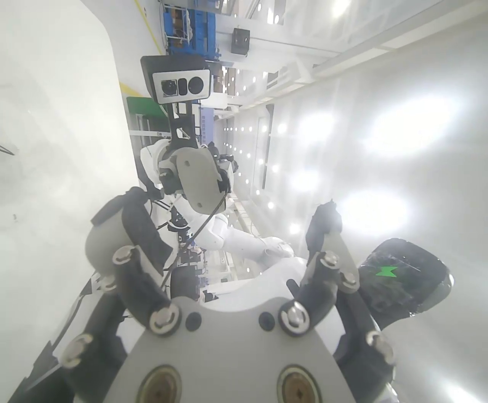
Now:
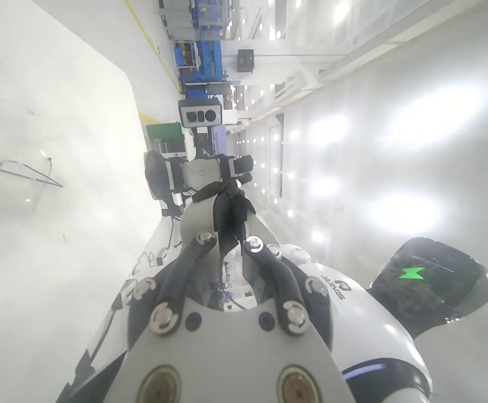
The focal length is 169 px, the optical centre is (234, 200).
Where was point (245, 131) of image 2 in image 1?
[233, 118]
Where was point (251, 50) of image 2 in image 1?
[247, 31]
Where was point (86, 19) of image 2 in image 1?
out of view
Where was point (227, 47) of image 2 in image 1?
[222, 22]
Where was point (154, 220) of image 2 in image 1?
hidden
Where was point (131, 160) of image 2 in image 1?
[107, 132]
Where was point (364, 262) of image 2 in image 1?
hidden
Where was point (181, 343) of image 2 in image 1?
on the gripper
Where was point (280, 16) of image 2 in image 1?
out of view
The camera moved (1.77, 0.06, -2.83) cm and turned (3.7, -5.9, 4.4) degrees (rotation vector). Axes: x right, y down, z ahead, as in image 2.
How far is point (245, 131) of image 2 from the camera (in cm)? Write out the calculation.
Match in image 1: (233, 118)
Lens distortion: small
Without the rotation = (233, 118) rotated by (-3.7, 5.9, -4.4) degrees = (244, 131)
Parallax in x = 244 - 245 = -1 px, too small to triangulate
Estimated depth ≈ 748.0 cm
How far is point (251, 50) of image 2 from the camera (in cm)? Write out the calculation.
Match in image 1: (247, 31)
Lens distortion: small
Without the rotation = (247, 31) rotated by (-3.7, 5.9, -4.4) degrees = (251, 49)
Parallax in y = 49 - 50 = -1 px, too small to triangulate
Estimated depth ≈ 421.4 cm
